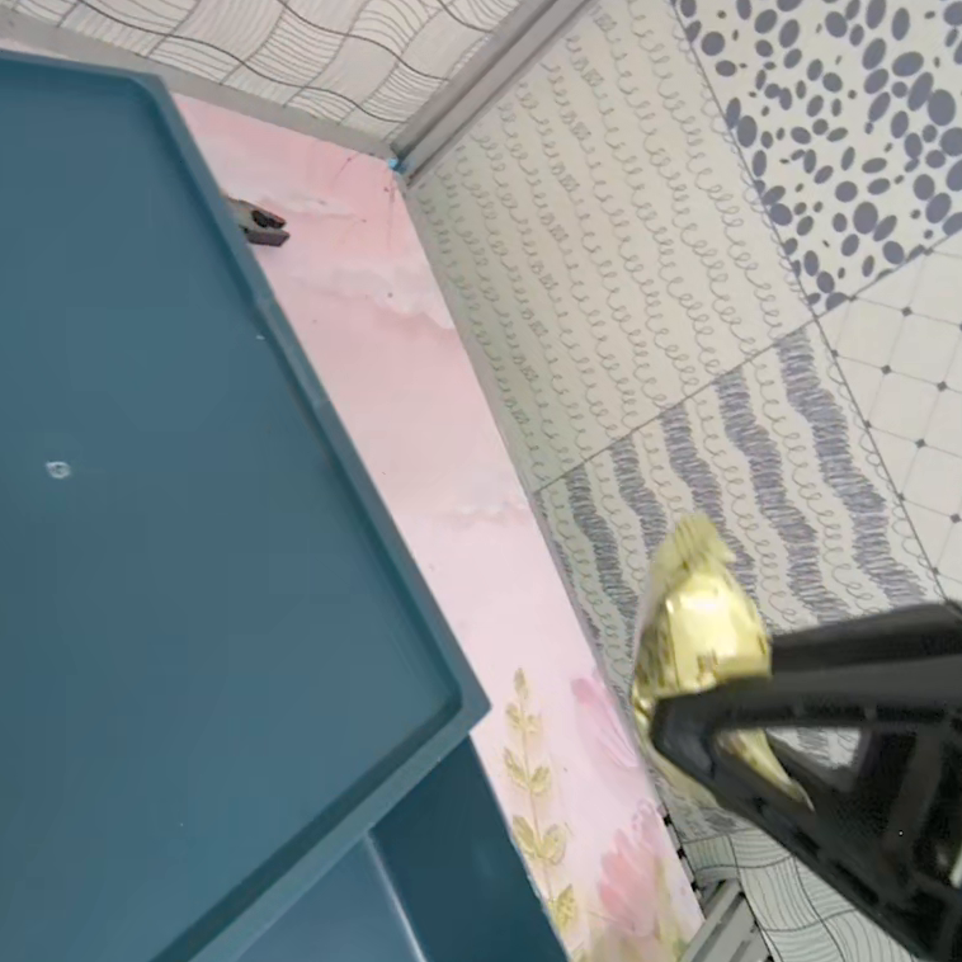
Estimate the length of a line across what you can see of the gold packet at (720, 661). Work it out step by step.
True span ~ 3.4 cm
Opposite edges: (636, 646), (769, 670)
Span in the image = sqrt((769 - 636)**2 + (670 - 646)**2) = 135 px
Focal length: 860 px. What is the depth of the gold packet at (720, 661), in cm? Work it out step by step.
Distance from the camera = focal length * true span / span in the image = 860 * 3.4 / 135 = 21.7 cm
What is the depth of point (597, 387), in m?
0.802
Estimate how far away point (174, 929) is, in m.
0.169
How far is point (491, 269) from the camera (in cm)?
84.7
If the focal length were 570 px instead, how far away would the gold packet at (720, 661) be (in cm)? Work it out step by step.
Distance from the camera = focal length * true span / span in the image = 570 * 3.4 / 135 = 14.4 cm
